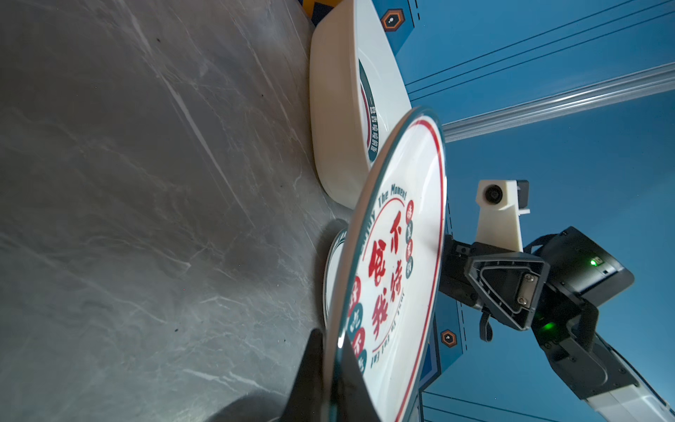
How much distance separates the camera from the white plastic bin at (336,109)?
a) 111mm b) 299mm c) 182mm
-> b) 299mm
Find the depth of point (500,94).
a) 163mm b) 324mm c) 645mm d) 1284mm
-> c) 645mm
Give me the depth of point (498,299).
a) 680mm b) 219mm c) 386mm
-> b) 219mm
